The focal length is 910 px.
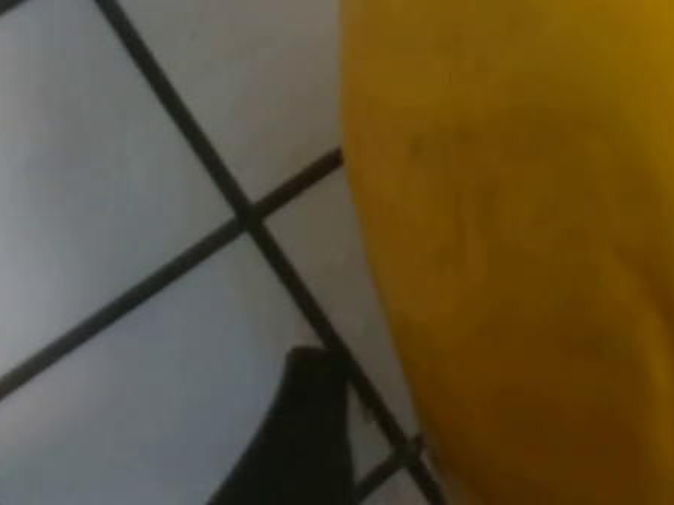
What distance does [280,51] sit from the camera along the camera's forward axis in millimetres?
130

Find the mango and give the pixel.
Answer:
(554, 218)

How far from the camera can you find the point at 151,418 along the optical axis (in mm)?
129

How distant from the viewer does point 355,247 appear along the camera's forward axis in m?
0.14

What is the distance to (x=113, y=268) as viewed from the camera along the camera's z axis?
0.13 m

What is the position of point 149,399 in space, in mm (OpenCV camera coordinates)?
(-27, 21, 129)

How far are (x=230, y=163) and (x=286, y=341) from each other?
0.091 feet

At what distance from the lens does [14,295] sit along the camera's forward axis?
0.406 feet

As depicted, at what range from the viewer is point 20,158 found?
0.402 ft

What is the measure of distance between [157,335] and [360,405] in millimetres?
32

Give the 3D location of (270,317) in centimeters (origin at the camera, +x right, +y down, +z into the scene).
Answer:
(-1.0, 1.0, 13.3)

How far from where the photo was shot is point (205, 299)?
13.1cm

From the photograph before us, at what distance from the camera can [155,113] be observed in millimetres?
127

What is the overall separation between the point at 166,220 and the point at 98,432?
0.03 meters

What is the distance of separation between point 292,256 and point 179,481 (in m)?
0.04
